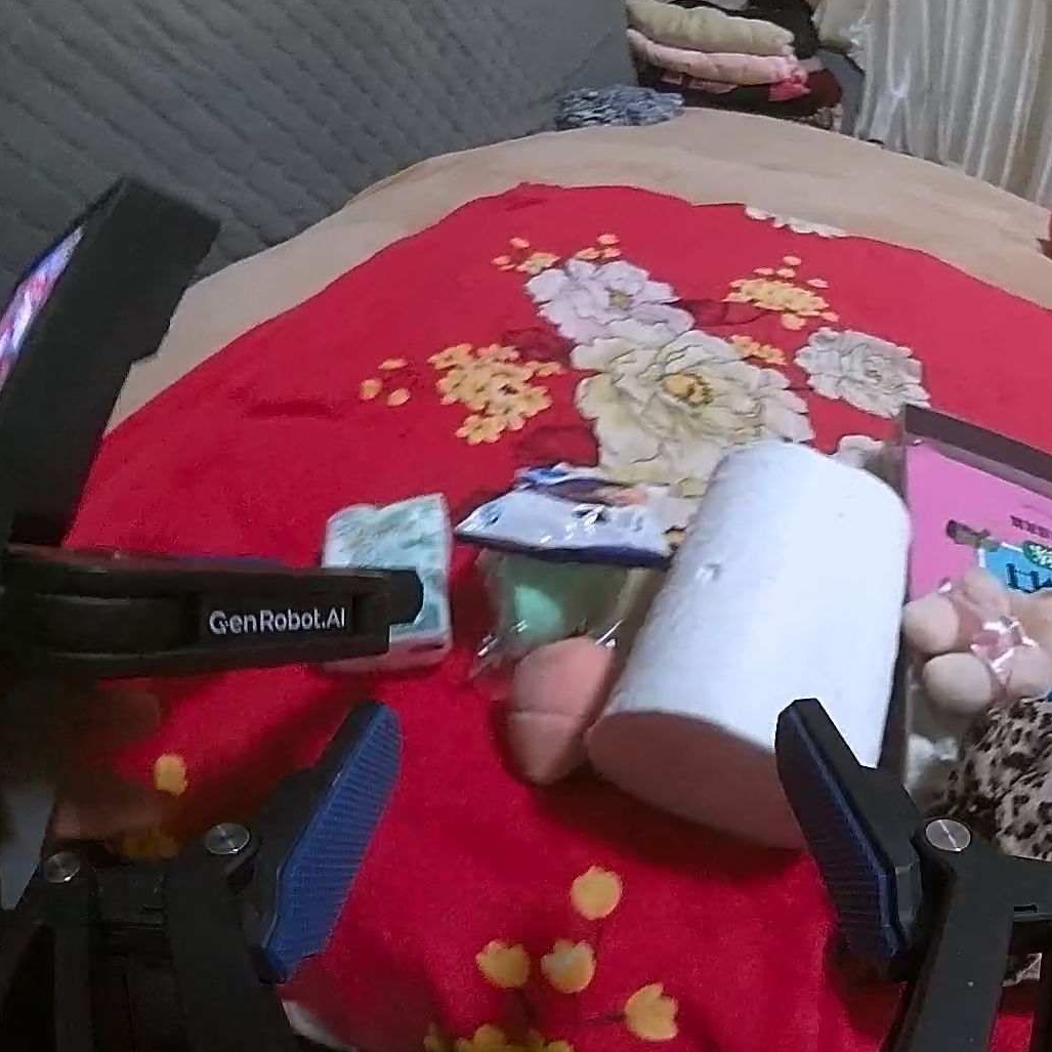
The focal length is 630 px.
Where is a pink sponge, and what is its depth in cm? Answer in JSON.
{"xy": [554, 711], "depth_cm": 20.8}
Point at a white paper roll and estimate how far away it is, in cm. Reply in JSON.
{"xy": [759, 629], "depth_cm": 17.6}
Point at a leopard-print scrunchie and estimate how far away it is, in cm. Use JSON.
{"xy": [1025, 762], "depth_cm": 16.3}
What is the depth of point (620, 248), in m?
0.56
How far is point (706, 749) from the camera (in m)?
0.17
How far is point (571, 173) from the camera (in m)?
0.78
